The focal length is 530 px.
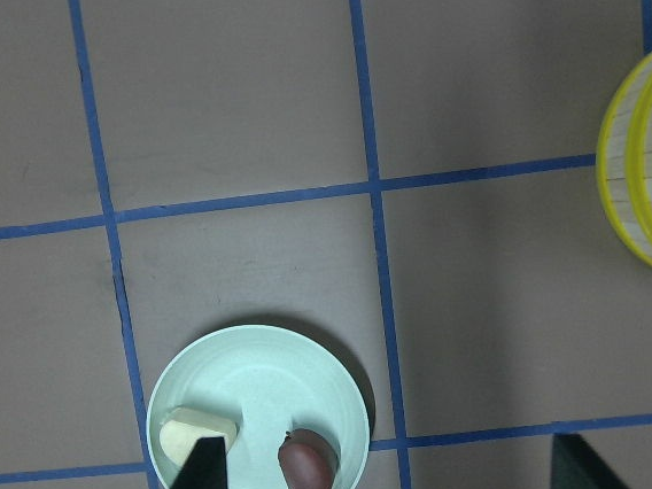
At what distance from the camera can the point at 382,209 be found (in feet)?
1.55

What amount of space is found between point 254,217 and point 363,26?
0.624 feet

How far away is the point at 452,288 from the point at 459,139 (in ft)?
0.43

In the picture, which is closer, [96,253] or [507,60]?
[507,60]

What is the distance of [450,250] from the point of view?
47.0 cm

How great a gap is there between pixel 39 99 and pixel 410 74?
0.33 meters

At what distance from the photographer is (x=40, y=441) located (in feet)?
1.71

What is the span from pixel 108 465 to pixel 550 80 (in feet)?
1.77

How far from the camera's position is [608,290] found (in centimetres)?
46.3

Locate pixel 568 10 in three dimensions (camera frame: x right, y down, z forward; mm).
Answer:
(205, -197, 443)

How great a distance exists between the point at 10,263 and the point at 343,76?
352 millimetres

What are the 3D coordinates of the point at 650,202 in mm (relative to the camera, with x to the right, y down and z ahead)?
(234, -30, 374)

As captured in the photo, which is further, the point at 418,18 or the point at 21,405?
the point at 21,405

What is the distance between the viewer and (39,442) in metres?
0.52

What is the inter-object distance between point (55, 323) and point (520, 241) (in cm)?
43.5

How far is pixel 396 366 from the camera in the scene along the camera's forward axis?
1.590 ft

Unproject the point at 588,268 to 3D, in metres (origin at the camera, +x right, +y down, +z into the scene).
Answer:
(0.233, 0.021, 0.462)

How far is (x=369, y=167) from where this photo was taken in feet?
1.54

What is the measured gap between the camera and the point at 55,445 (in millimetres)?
519

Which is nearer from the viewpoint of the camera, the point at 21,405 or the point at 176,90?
the point at 176,90

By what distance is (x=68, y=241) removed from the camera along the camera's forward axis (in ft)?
1.63
